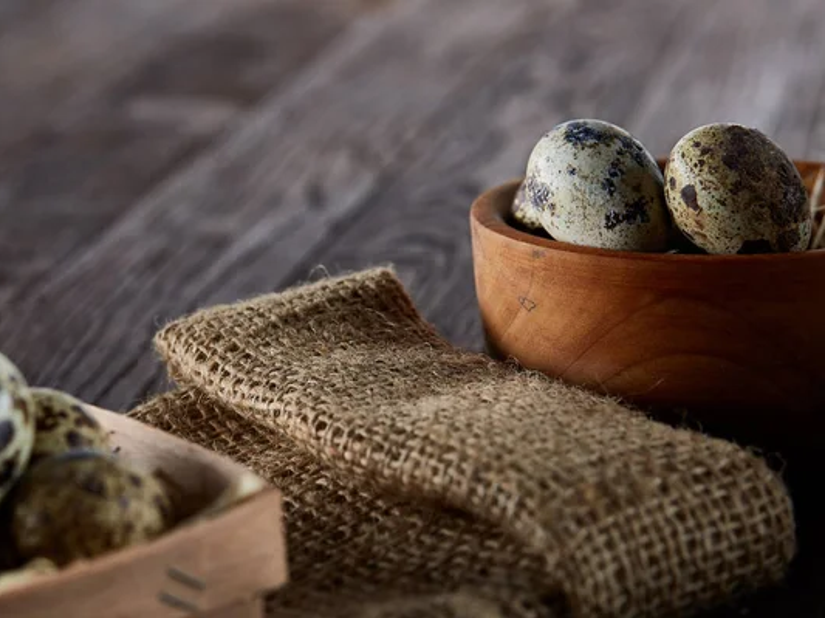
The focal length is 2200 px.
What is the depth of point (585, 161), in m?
0.55
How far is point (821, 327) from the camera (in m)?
0.51
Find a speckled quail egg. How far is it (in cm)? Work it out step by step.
Location: (85, 507)
Edge pixels: (13, 515), (169, 499)
Size in the image = √((169 - 13)² + (515 - 499)²) = 157 px
Actual size ≈ 3.1 cm
Distance = focal length × actual size / size in the image = 2200 × 3.1 / 157 = 43.4 cm
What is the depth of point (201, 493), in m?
0.46
